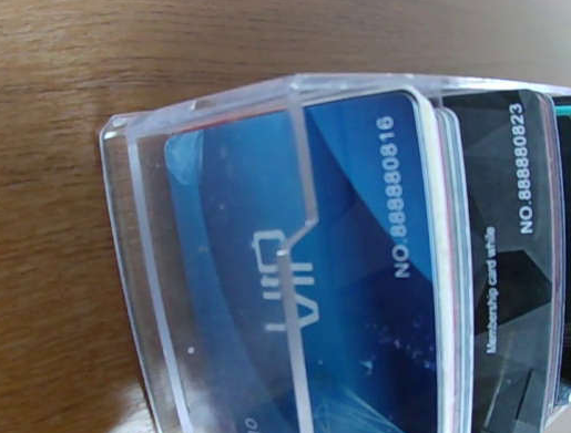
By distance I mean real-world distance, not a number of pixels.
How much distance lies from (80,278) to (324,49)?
94 millimetres

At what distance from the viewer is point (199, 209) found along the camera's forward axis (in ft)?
0.29

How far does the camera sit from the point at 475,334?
0.09 m

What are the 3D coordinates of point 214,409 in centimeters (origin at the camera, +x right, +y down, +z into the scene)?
(-1.6, 4.4, 10.1)

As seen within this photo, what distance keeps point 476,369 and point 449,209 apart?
0.140 feet

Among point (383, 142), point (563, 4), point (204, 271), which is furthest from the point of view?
point (563, 4)

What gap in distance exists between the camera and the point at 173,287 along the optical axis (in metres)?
0.10

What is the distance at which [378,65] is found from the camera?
0.15m

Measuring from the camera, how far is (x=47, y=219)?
0.287 ft

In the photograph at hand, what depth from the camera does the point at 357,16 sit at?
14.4cm

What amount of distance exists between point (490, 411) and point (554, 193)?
0.05 m

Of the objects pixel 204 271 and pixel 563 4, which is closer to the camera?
pixel 204 271

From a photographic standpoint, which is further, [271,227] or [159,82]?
[159,82]

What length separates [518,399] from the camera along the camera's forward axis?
9.2cm

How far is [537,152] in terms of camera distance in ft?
0.27

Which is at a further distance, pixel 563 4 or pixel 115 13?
pixel 563 4

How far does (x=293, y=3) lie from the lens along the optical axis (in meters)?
0.13

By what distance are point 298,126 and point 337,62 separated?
74mm

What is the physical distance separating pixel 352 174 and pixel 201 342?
5.1 centimetres

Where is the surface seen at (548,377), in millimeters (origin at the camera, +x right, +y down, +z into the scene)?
(61, 37, 91)

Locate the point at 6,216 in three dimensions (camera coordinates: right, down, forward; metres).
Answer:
(-0.056, 0.000, 0.082)

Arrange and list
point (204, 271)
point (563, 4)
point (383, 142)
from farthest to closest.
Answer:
1. point (563, 4)
2. point (204, 271)
3. point (383, 142)
